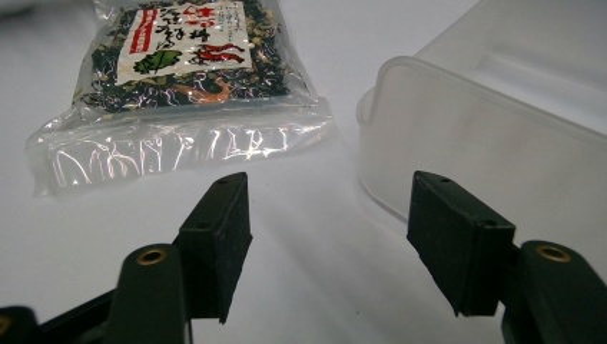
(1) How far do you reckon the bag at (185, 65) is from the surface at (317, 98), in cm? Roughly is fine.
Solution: 10 cm
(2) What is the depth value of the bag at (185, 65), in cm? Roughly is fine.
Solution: 23 cm
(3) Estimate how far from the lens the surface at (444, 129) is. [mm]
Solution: 109 mm
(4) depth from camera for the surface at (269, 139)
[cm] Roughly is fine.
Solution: 20 cm
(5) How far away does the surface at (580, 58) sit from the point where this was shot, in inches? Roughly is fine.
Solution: 9 in
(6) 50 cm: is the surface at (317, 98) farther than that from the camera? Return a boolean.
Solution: False
